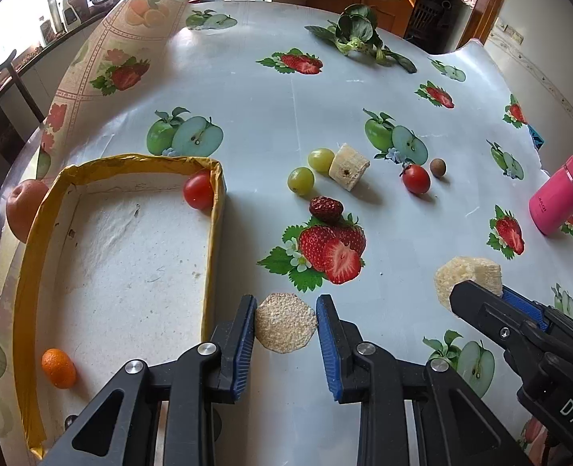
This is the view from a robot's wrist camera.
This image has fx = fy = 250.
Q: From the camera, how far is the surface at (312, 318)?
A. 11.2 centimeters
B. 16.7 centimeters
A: A. 11.2 centimeters
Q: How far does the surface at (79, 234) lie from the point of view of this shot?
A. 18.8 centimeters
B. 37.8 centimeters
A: A. 18.8 centimeters
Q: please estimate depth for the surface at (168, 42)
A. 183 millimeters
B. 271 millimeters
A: B. 271 millimeters
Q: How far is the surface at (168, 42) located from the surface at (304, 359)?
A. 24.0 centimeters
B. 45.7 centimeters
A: B. 45.7 centimeters
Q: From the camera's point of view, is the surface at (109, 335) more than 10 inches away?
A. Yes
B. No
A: B. No
